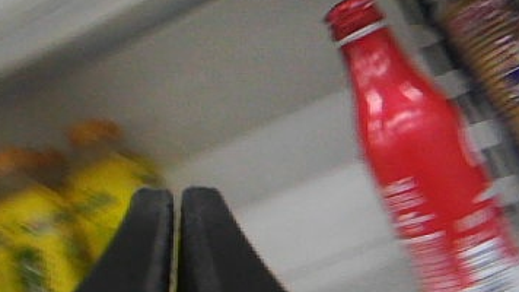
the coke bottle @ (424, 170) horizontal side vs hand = right
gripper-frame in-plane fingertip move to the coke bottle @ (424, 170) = right: 0.126 m, down: 0.110 m
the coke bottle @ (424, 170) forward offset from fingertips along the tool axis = 0.214 m
